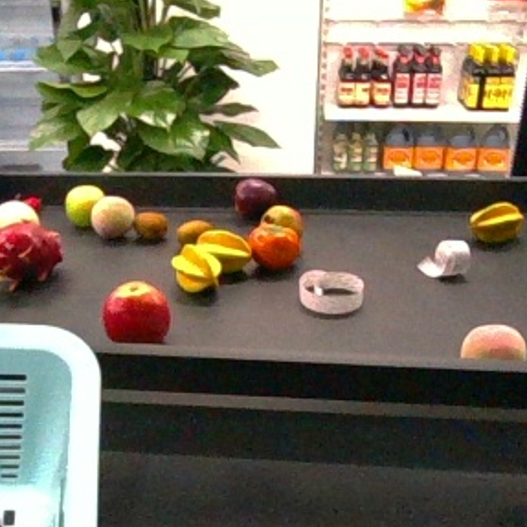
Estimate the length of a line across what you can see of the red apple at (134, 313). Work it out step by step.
Physical size ~ 9.2 cm
Opposite edges: (101, 313), (169, 313)
Size in the image = 169 - 101 = 68 px
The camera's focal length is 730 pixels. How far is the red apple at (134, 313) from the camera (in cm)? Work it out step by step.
Depth = focal length * physical size / size in the image = 730 * 9.2 / 68 = 98.8 cm
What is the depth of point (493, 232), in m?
1.290
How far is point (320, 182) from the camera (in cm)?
144.9
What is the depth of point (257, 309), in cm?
109.8
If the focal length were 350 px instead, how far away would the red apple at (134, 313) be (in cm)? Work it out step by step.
Depth = focal length * physical size / size in the image = 350 * 9.2 / 68 = 47.4 cm
